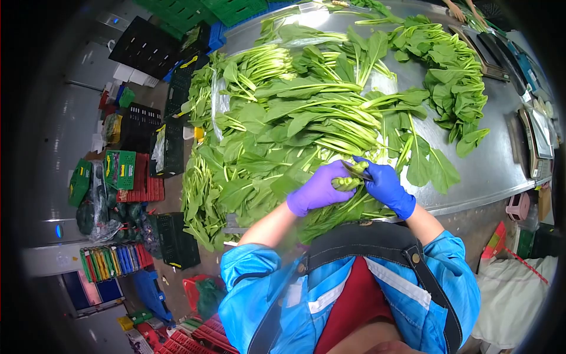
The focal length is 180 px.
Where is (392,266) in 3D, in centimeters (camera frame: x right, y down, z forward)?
(14.1, 10.7, 20.7)

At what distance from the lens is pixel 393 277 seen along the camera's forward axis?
17.6 centimetres

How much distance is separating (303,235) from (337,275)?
0.26m

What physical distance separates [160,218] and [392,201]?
7.146 feet

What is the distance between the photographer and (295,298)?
0.20 metres

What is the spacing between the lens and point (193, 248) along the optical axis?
1.63 meters

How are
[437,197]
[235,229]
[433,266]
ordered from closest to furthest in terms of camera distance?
[433,266] → [437,197] → [235,229]

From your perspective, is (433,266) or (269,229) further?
(269,229)

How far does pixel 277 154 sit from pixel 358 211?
305mm

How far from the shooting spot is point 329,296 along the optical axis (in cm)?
18.6

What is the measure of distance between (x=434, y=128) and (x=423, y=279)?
1.680ft

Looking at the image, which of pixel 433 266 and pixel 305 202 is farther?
pixel 305 202

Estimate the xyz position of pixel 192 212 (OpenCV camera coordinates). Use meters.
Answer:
(-0.467, 0.114, 0.768)

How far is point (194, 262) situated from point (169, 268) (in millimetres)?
759

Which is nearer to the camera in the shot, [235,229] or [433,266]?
[433,266]

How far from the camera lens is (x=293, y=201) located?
33.4 cm

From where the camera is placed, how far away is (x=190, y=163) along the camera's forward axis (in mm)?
910

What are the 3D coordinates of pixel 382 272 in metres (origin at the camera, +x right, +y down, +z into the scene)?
(0.116, 0.107, 0.193)

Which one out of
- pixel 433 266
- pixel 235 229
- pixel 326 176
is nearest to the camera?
pixel 433 266

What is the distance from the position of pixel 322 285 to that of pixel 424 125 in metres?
0.58

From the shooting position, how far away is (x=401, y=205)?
1.042 ft

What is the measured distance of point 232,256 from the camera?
1.044ft

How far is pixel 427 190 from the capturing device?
45.4 cm
